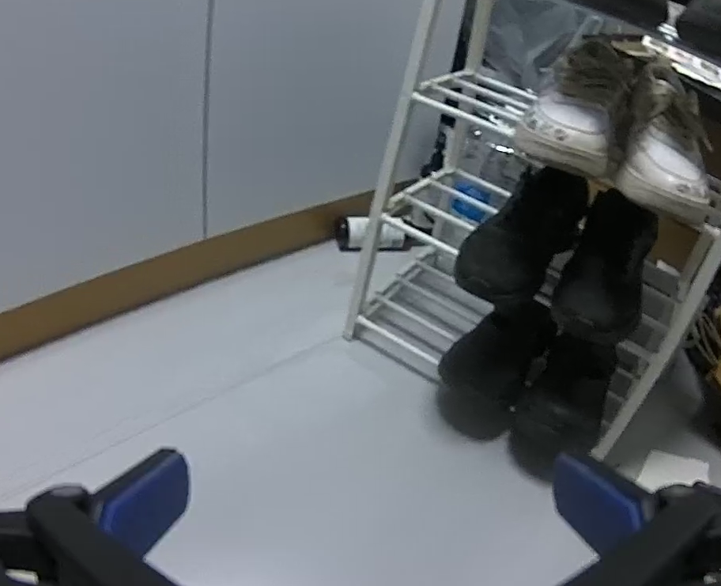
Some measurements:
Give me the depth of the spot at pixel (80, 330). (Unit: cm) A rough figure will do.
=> I'd say 83 cm.
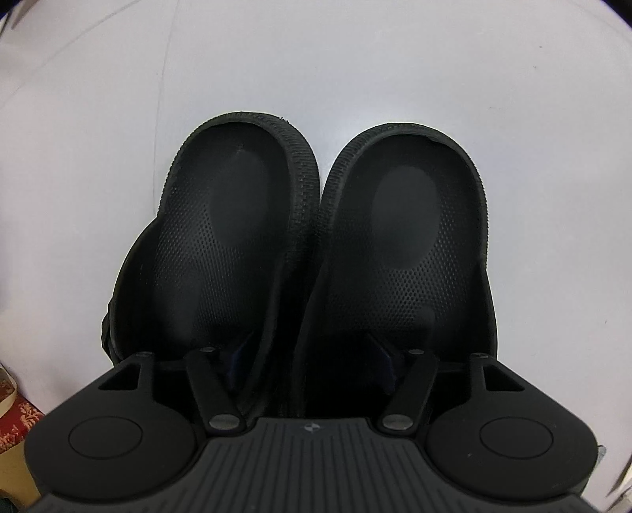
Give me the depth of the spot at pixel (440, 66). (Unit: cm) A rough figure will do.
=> I'd say 16 cm.
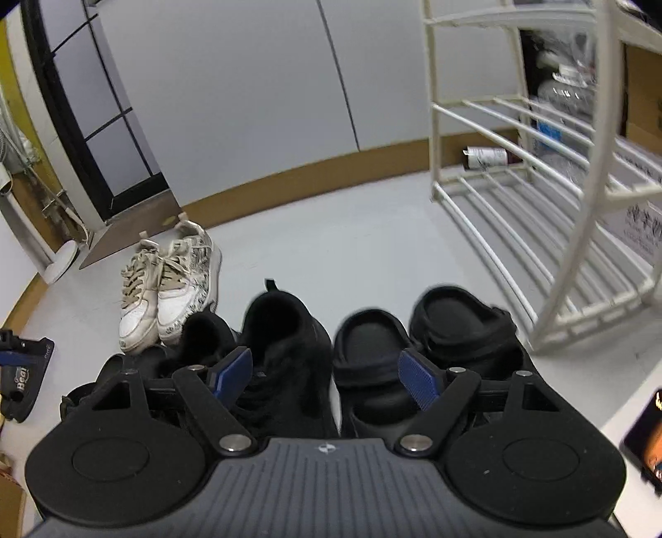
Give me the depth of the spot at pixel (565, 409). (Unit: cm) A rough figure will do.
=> I'd say 6 cm.
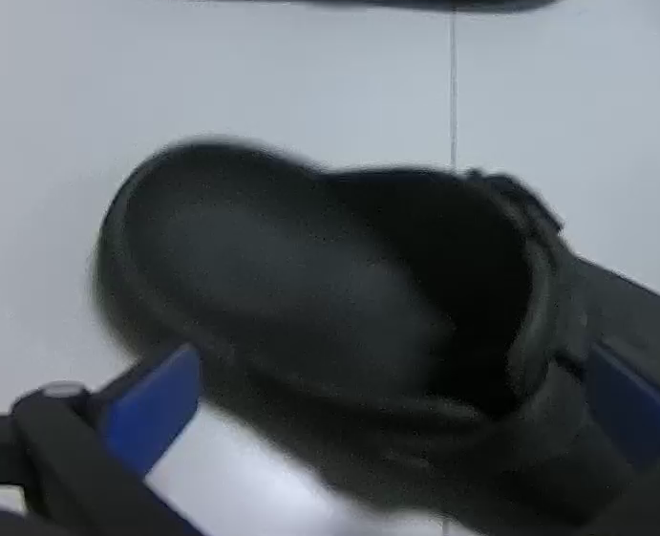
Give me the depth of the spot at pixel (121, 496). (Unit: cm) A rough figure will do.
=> I'd say 8 cm.
